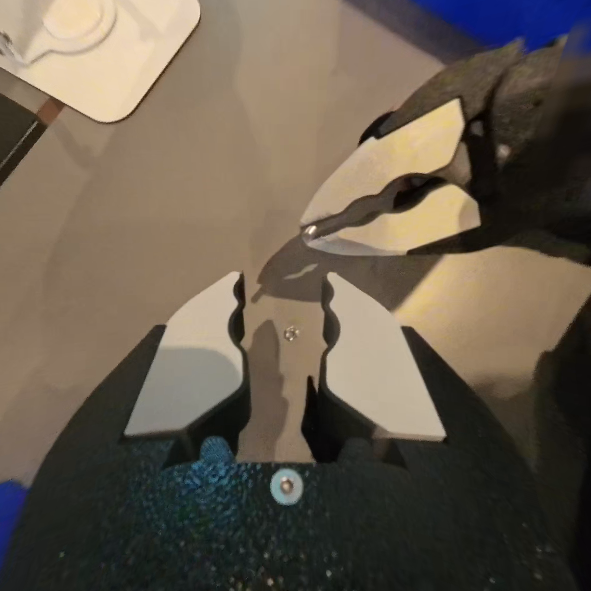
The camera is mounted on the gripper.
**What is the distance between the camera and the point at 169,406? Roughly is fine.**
roughly 7 cm

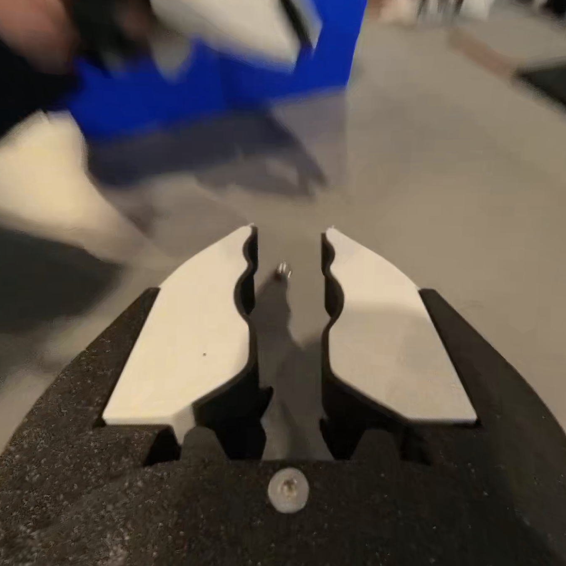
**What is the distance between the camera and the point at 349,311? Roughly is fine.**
roughly 9 cm

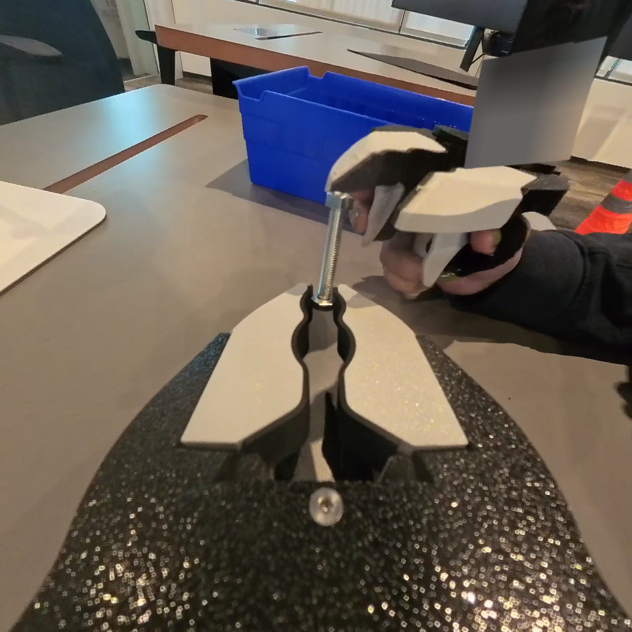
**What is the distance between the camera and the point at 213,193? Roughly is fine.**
roughly 33 cm

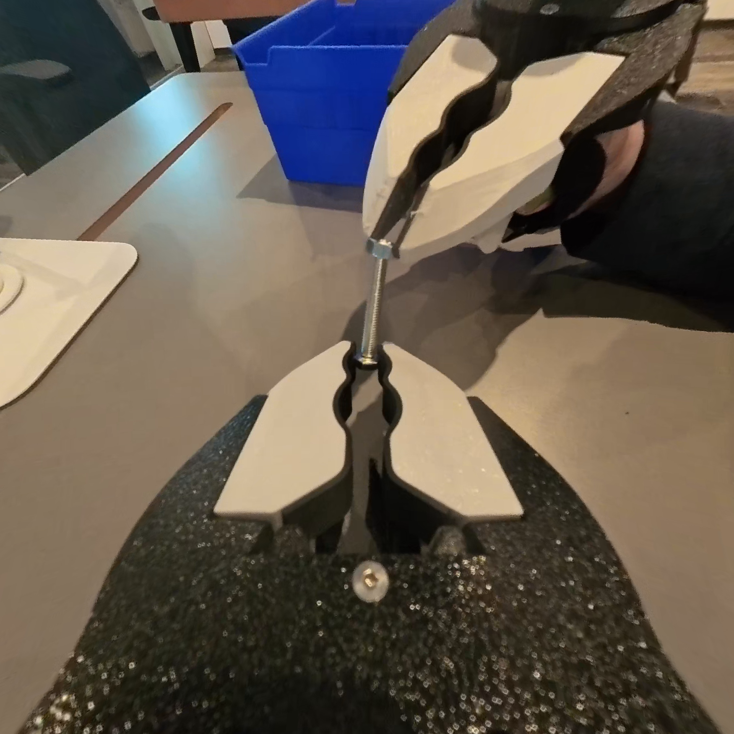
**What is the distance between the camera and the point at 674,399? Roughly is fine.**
roughly 17 cm

